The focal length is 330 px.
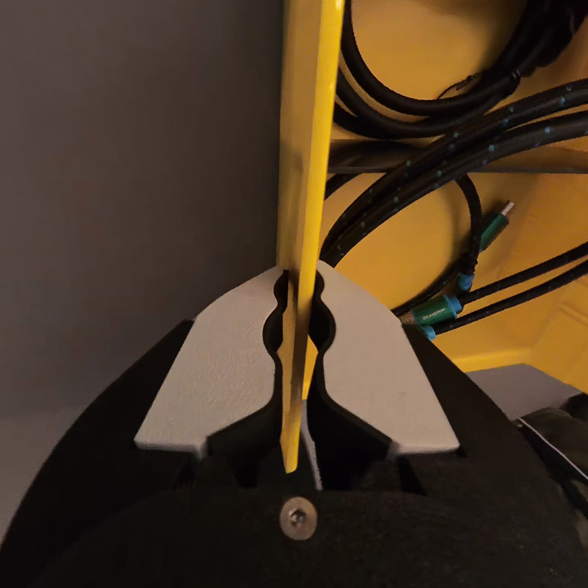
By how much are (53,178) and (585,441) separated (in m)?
0.67

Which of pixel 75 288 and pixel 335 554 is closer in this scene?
pixel 335 554

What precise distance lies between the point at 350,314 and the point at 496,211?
0.638 feet

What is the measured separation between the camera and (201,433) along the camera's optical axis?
66 mm

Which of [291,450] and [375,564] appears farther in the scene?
[291,450]

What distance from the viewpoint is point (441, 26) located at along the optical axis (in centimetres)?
15.8

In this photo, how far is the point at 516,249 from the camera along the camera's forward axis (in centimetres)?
25.0

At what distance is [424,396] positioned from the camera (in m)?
0.07

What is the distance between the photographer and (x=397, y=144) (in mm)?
172

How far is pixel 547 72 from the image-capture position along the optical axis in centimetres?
18.3

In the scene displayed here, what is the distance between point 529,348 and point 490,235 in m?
0.10

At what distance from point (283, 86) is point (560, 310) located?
24.4 cm

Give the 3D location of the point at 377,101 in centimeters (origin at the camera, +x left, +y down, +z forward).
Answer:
(-4.3, -9.8, 16.3)

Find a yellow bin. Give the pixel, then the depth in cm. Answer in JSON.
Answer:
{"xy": [308, 137], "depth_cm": 9.1}

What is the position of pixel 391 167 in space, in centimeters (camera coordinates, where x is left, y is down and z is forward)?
(-4.0, -5.2, 13.1)

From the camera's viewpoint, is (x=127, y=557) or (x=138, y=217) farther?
(x=138, y=217)

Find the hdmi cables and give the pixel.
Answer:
(502, 137)

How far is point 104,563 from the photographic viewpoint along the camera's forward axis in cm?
4.6

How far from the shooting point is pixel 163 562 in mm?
46
